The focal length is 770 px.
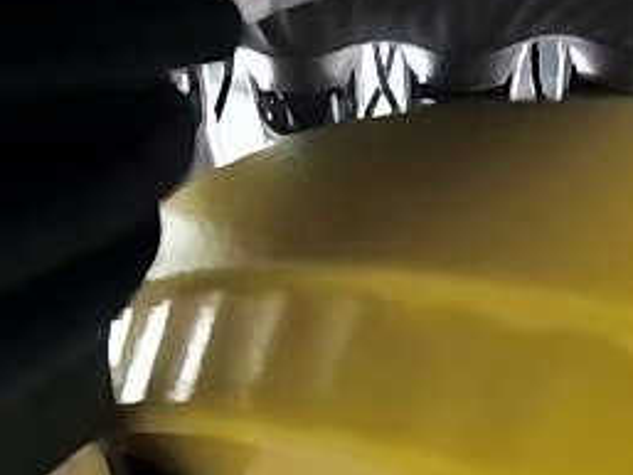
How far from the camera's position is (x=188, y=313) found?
9.0 cm

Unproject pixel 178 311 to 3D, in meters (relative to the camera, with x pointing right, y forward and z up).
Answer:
(-0.016, 0.091, -0.009)

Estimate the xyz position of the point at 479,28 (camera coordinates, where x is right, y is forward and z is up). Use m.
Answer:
(0.017, 0.086, 0.022)

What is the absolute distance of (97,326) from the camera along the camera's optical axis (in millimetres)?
70

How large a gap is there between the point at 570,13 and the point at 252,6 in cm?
3.4

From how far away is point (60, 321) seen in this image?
65mm

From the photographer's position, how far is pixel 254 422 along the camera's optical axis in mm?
77

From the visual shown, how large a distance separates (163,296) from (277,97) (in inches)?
1.52

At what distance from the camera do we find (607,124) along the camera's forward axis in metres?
0.080

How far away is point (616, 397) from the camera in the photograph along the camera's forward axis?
0.200 ft

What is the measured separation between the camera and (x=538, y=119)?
0.084m

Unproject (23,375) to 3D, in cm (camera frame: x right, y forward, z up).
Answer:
(-2.4, 6.5, -1.2)

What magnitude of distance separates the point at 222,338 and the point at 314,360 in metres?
0.013

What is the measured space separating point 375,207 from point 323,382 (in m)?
0.020

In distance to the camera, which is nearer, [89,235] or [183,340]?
[89,235]

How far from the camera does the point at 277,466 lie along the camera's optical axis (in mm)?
109

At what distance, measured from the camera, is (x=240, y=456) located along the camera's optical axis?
4.41 inches

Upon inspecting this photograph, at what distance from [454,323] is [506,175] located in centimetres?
1.8

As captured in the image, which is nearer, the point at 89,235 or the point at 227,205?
the point at 89,235
